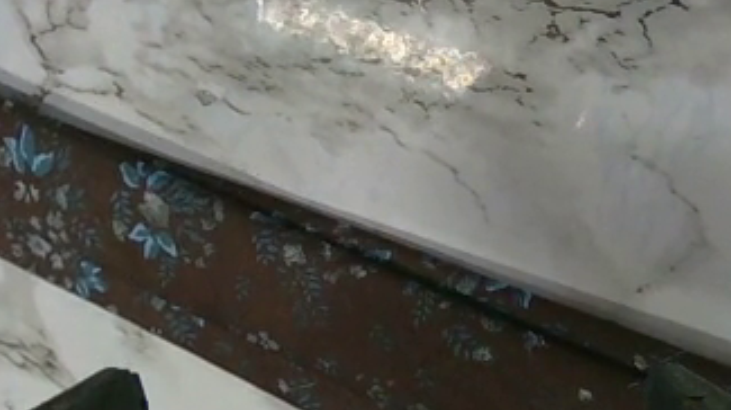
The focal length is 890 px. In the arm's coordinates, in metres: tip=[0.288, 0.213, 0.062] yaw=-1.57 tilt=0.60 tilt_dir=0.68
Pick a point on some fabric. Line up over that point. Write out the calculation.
Fabric: at (475, 379)
Going straight down, the gripper lands at: (474, 287)
Gap right in the image ≈ 0.001 m
Gap up in the image ≈ -0.020 m
Image right, in the arm's axes = (cos(yaw), sin(yaw)) = (cos(-1.57), sin(-1.57)) = (0.001, -1.000)
Image up, in the arm's axes = (-sin(yaw), cos(yaw)) = (1.000, 0.001)
Move = gap right × image right + gap up × image up = 0.001 × (0.001, -1.000) + (-0.020) × (1.000, 0.001) = (-0.020, -0.001) m
Target = tip + move = (0.288, 0.213) + (-0.020, -0.001) = (0.268, 0.212) m
Distance to move = √((-0.020)² + (-0.001)²) = 0.02002 m
Lined up to begin with (within 0.02 m)? 0.02002 ≥ 0.02, so no
